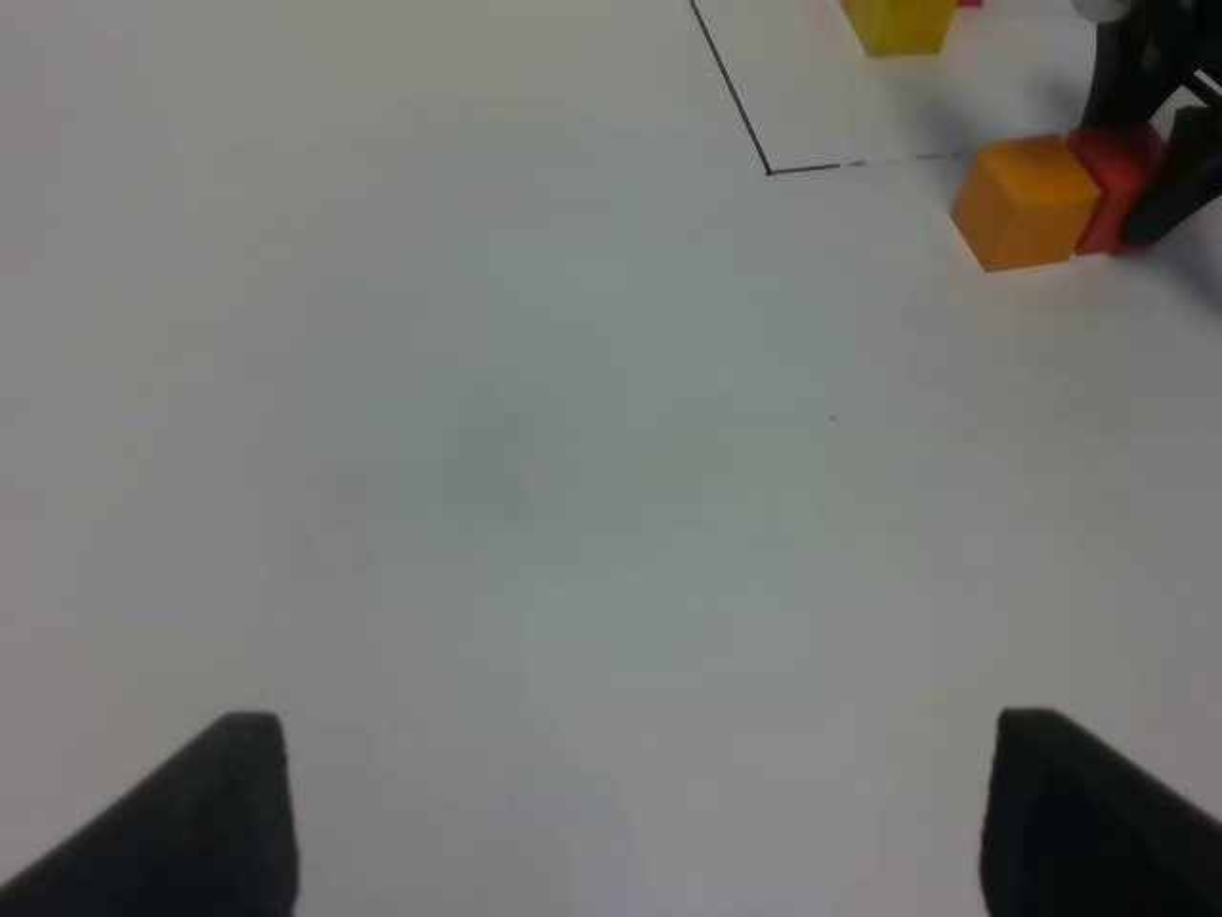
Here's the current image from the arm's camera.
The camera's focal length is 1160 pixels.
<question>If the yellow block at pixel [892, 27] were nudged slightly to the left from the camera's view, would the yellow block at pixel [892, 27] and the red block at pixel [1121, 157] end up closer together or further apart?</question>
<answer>further apart</answer>
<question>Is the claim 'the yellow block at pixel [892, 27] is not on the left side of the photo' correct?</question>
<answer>yes</answer>
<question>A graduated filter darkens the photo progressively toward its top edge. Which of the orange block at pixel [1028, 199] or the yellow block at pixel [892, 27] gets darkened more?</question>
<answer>the yellow block</answer>
